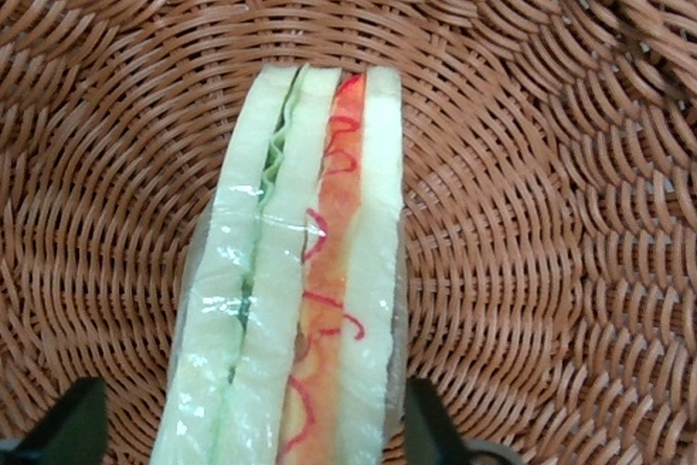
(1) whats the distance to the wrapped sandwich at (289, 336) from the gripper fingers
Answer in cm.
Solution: 4.6
